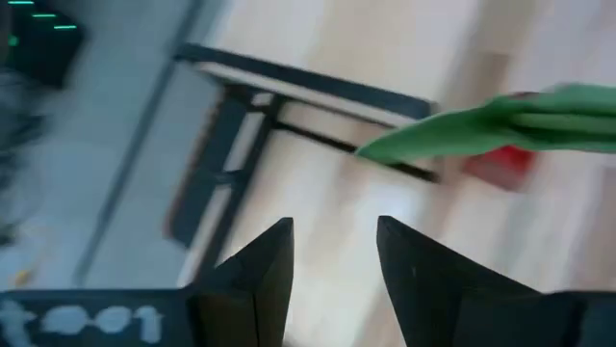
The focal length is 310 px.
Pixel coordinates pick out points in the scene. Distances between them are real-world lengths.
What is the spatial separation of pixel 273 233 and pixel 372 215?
0.25 m

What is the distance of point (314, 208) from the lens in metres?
0.36

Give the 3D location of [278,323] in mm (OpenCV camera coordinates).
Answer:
(-8, 37, 78)

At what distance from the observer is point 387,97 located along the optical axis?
0.527 feet

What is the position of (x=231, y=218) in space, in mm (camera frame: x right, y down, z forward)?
(-98, 52, 388)

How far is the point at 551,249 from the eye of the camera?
266 mm

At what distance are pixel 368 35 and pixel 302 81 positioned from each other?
0.06m

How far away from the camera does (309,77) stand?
0.18m

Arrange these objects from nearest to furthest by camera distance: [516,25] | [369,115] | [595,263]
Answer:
[369,115] → [595,263] → [516,25]

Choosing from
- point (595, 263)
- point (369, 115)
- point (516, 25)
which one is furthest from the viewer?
point (516, 25)

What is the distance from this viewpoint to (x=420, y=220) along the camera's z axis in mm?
311

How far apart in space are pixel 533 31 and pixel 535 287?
0.792 ft

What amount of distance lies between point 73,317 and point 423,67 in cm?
19.8

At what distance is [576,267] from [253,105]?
34.0cm

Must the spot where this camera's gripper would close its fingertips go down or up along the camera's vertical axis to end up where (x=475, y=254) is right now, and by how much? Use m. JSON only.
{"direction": "down", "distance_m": 0.054}

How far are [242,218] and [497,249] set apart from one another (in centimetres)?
27.8

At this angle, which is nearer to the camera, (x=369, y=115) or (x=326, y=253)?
(x=369, y=115)

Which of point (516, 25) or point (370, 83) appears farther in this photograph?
point (516, 25)

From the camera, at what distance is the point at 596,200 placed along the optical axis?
26.0cm

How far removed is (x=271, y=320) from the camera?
0.232 ft

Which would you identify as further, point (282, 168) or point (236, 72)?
point (282, 168)

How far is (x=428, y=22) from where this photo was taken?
0.627 feet

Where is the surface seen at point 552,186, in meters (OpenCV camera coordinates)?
(0.215, 0.009, 0.273)

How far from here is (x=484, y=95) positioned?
1.011 feet

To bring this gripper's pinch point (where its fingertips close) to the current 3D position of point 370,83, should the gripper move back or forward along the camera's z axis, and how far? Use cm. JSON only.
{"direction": "forward", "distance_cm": 8.9}

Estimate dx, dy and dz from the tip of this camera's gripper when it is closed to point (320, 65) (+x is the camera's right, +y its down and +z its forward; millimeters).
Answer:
(-3, -96, 107)

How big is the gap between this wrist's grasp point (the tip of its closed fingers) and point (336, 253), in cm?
23.7
